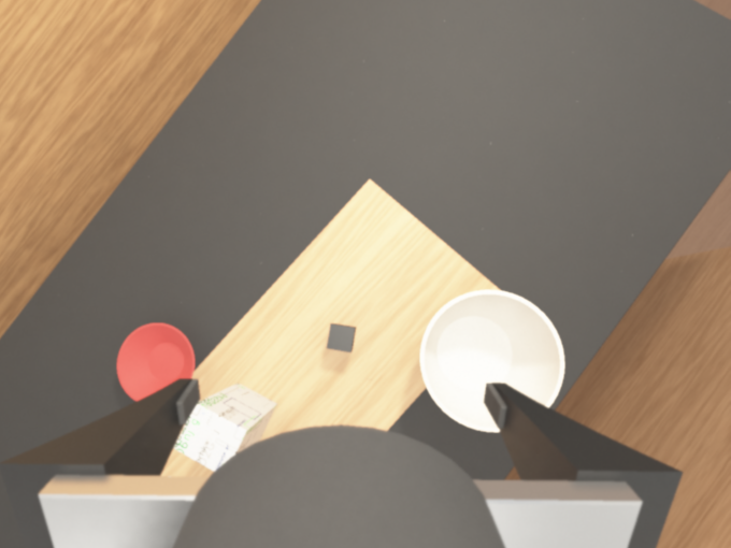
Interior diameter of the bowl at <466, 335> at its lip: 0.129 m
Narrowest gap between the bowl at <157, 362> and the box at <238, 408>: 0.045 m
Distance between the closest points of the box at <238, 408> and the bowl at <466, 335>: 0.172 m
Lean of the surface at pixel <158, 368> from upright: 90 deg
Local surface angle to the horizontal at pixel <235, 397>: 90 deg
